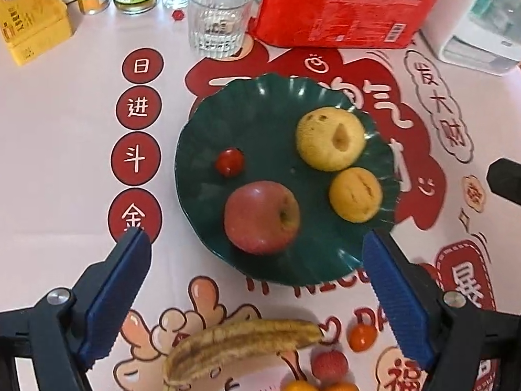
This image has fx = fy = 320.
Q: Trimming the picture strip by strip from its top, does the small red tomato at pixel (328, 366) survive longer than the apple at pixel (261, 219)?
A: yes
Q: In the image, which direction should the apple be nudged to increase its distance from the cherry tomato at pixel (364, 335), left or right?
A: left
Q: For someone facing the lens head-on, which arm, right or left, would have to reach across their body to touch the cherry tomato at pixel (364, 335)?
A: right
